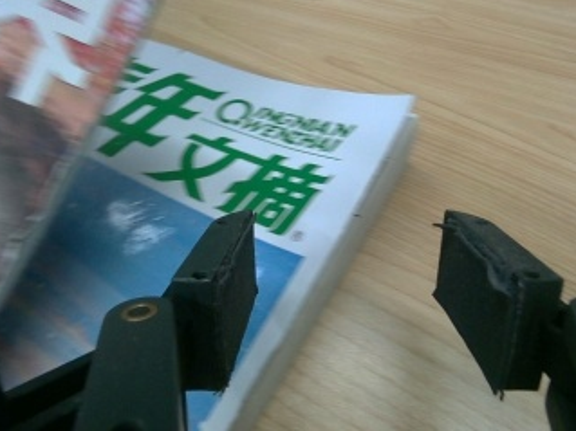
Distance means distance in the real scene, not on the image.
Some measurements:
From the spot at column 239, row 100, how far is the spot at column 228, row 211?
about 59mm
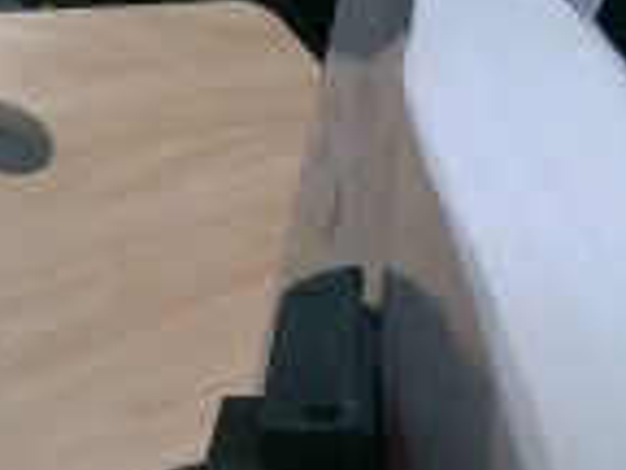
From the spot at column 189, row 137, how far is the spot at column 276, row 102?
about 84mm
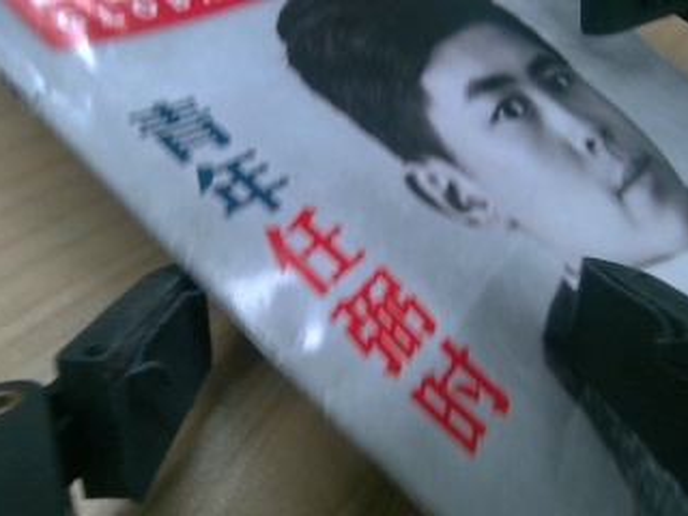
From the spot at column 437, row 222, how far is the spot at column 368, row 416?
about 44mm
